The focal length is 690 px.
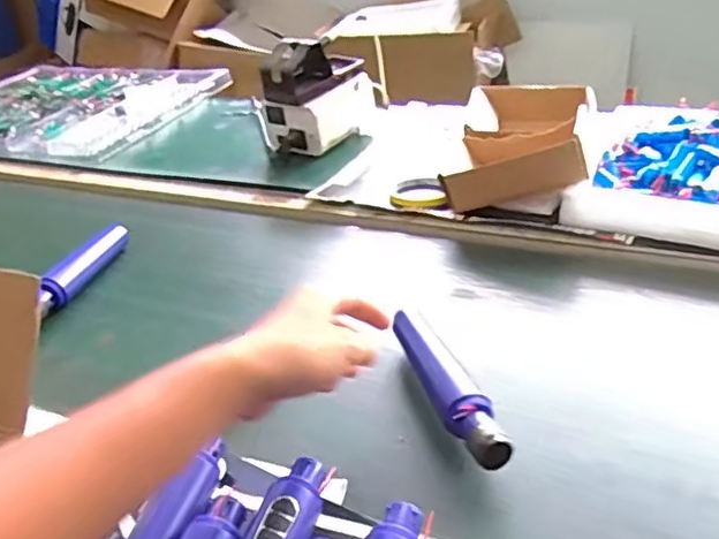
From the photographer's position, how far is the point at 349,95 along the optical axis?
3.425ft

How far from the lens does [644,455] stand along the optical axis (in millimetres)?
514

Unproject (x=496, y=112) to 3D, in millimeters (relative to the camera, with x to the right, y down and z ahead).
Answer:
(198, -228, 1008)

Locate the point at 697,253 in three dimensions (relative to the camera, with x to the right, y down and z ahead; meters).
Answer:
(0.347, -0.016, 0.720)

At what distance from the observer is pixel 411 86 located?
2035 mm

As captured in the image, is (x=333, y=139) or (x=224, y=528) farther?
(x=333, y=139)

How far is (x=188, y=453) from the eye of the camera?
37.0 centimetres

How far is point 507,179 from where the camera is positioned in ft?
2.648

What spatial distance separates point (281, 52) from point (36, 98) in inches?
26.52

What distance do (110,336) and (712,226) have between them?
2.071 feet

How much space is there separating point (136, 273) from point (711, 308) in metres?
0.627

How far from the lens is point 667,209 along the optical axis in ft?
2.427

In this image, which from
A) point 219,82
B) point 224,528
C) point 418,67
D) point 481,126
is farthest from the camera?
point 418,67

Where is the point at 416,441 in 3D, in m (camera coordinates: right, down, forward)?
(0.046, 0.139, 0.560)

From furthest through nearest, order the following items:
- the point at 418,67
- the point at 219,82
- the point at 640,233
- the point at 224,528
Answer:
1. the point at 418,67
2. the point at 219,82
3. the point at 640,233
4. the point at 224,528

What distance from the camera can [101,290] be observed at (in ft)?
2.640

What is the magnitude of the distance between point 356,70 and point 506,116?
0.775 feet

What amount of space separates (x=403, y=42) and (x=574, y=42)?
1.849ft

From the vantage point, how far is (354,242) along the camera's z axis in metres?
0.823

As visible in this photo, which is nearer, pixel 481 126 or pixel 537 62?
pixel 481 126

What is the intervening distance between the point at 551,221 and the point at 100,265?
0.536m

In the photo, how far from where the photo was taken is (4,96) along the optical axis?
144.4 cm

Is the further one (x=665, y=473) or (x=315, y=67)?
(x=315, y=67)
